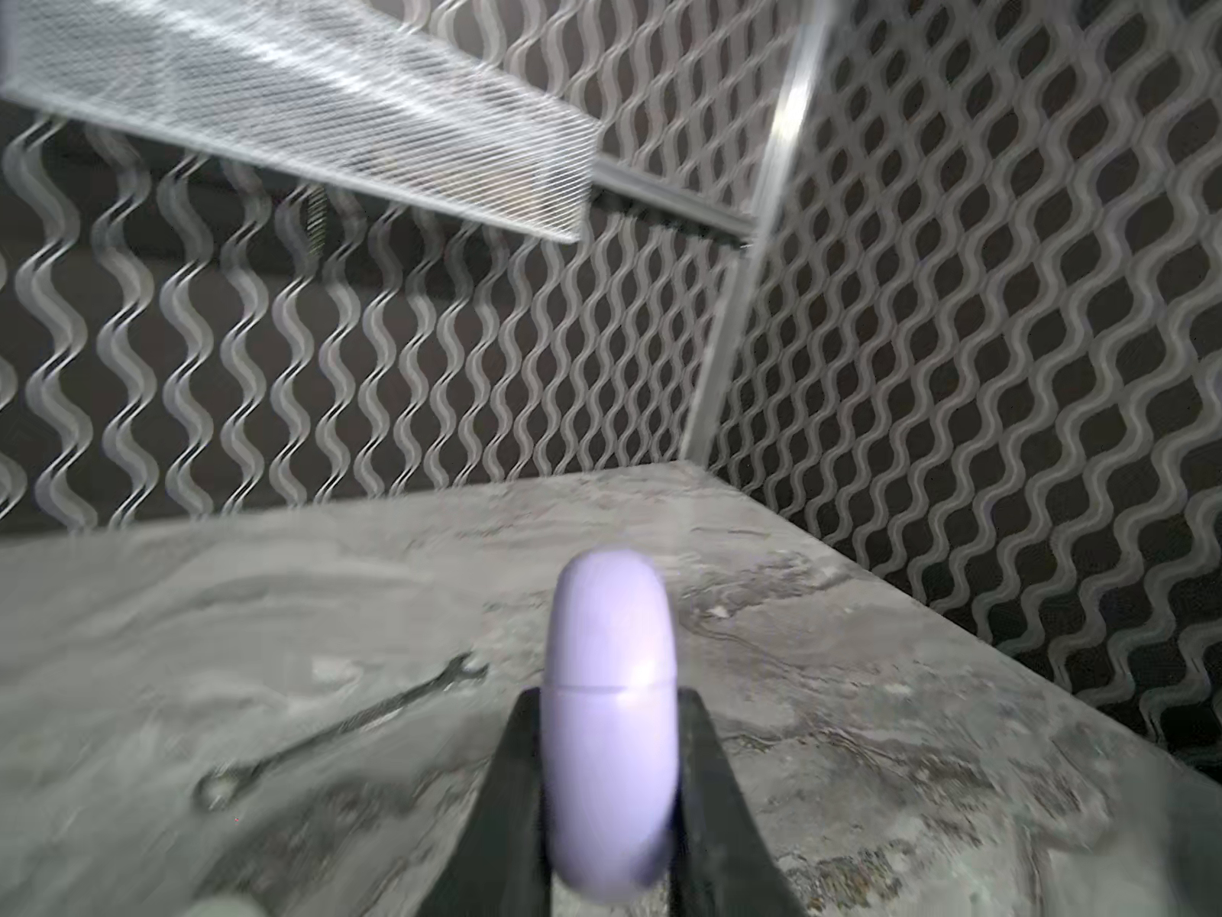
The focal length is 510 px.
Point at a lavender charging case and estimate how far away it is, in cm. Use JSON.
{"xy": [611, 743], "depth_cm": 6.9}
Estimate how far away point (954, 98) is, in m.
0.657
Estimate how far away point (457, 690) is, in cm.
37.3
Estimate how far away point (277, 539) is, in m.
0.478
